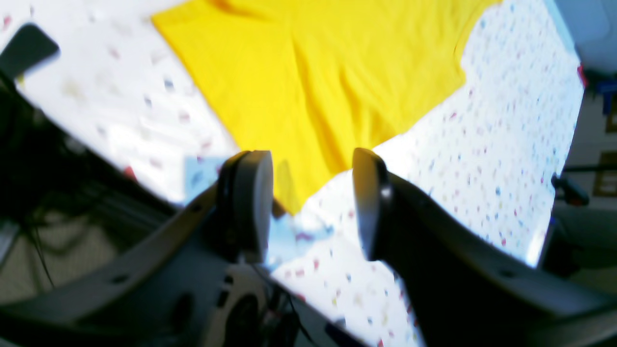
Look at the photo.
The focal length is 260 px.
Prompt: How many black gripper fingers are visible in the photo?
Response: Two fingers

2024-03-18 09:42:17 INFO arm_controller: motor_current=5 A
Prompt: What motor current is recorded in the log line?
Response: The recorded motor current is 5 A.

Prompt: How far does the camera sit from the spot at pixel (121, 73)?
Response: about 0.197 m

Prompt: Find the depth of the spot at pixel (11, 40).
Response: about 0.163 m

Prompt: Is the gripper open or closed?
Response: The gripper is open.

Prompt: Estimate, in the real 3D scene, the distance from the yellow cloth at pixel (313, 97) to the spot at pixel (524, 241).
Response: about 0.456 m

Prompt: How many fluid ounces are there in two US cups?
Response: There are 16 US fluid ounces in two US cups.

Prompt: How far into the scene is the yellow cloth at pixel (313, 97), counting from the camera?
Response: about 0.261 m

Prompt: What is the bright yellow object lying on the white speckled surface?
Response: A piece of cloth

